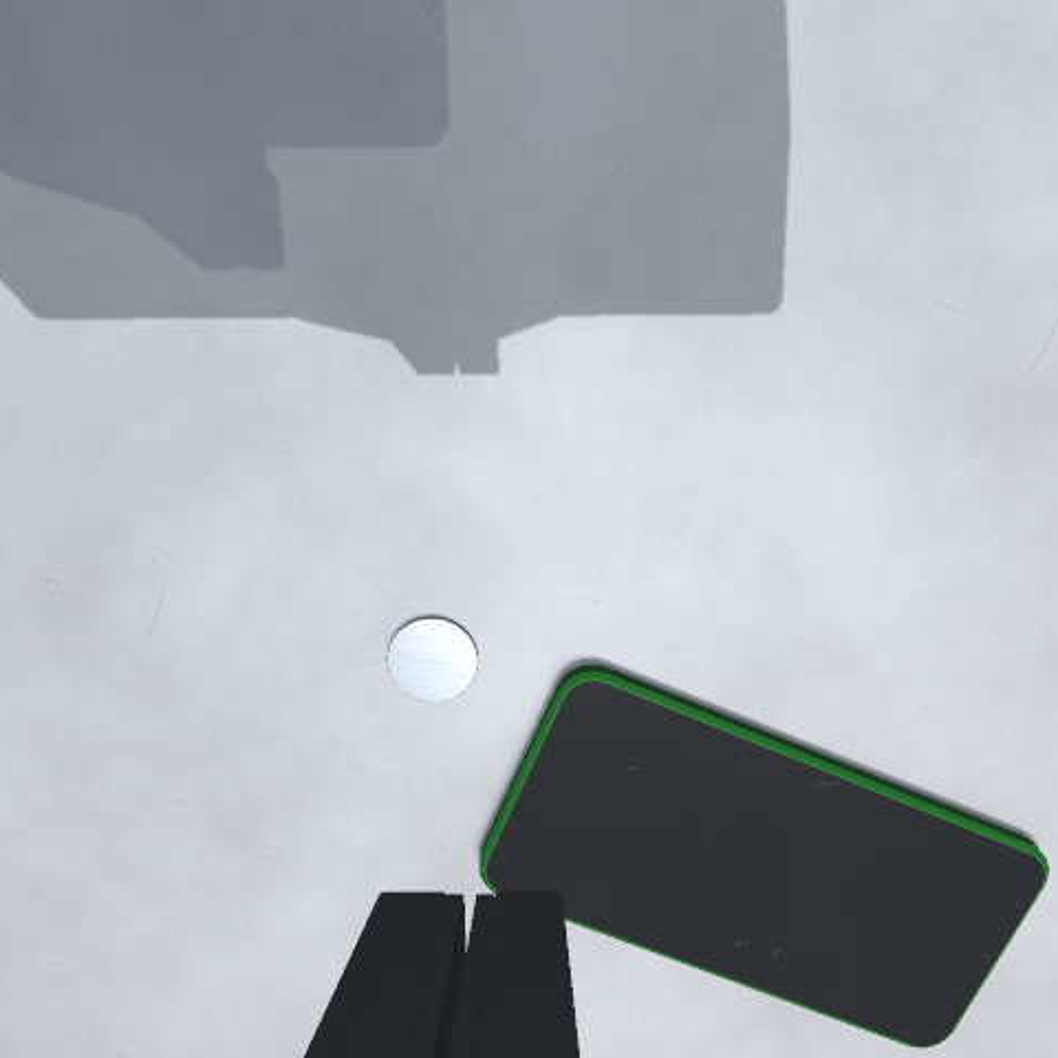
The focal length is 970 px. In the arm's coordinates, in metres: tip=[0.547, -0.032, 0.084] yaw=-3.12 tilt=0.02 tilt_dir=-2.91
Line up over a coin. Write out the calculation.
Coin: pixel (433, 660)
Where the gripper would land: (531, 524)
Gap right in the picture ~ -0.027 m
Gap up in the picture ~ -0.036 m
Picture right, in the arm's axes = (cos(yaw), sin(yaw)) = (cos(-3.12), sin(-3.12)) = (-1.000, -0.022)
Picture up, in the arm's axes = (-sin(yaw), cos(yaw)) = (0.022, -1.000)
Move = gap right * picture right + gap up * picture up = -0.027 * (-1.000, -0.022) + (-0.036) * (0.022, -1.000) = (0.026, 0.037) m
Target = tip + move = (0.547, -0.032) + (0.026, 0.037) = (0.573, 0.005) m
Length of the move = sqrt(0.026**2 + 0.037**2) = 0.045 m
Lined up before the move (within 0.02 m)? 0.045 >= 0.02, so no
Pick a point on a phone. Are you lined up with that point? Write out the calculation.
Phone: pixel (759, 858)
Where the gripper would land: (531, 524)
Gap right in the picture ~ 0.061 m
Gap up in the picture ~ -0.093 m
Picture right, in the arm's axes = (cos(yaw), sin(yaw)) = (cos(-3.12), sin(-3.12)) = (-1.000, -0.022)
Picture up, in the arm's axes = (-sin(yaw), cos(yaw)) = (0.022, -1.000)
Move = gap right * picture right + gap up * picture up = 0.061 * (-1.000, -0.022) + (-0.093) * (0.022, -1.000) = (-0.063, 0.092) m
Target = tip + move = (0.547, -0.032) + (-0.063, 0.092) = (0.484, 0.060) m
Length of the move = sqrt((-0.063)**2 + 0.092**2) = 0.112 m
Lined up (within 0.02 m)? 0.112 >= 0.02, so no
